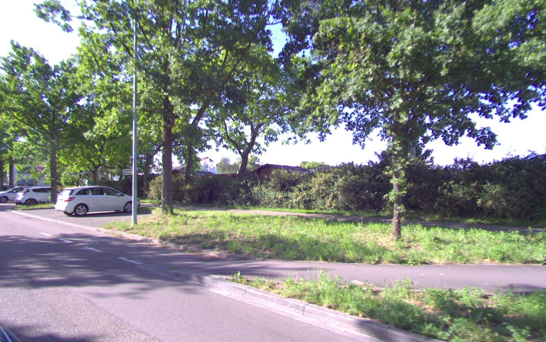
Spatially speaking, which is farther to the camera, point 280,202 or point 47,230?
point 280,202

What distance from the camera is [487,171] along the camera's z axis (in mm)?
13523

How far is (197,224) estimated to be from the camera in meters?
11.6

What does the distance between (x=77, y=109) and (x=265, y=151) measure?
1575cm

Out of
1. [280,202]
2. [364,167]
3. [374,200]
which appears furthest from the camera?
[280,202]

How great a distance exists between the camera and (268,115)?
1939cm

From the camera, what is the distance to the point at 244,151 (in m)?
24.9

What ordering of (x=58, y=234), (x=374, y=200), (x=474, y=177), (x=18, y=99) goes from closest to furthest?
(x=58, y=234) < (x=474, y=177) < (x=374, y=200) < (x=18, y=99)

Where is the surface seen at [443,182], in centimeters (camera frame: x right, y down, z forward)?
(717, 47, 1384)

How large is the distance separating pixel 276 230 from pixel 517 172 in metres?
10.1

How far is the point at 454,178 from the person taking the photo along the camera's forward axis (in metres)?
13.6

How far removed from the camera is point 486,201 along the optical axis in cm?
1245

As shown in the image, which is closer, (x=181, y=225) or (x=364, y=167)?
(x=181, y=225)

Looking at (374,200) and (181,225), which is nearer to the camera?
(181,225)

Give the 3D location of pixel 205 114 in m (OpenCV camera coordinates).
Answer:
(-2.75, -2.22, 13.37)

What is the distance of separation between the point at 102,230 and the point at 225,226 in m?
4.78

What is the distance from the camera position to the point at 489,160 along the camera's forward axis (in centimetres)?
1343

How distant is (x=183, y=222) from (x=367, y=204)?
339 inches

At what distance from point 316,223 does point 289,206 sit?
7711 millimetres

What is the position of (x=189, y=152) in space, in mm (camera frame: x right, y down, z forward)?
(-6721, -1450, 26510)

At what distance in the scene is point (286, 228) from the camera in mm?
10431

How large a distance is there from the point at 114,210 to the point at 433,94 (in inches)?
696

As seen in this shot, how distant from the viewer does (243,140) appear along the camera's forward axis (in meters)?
24.1
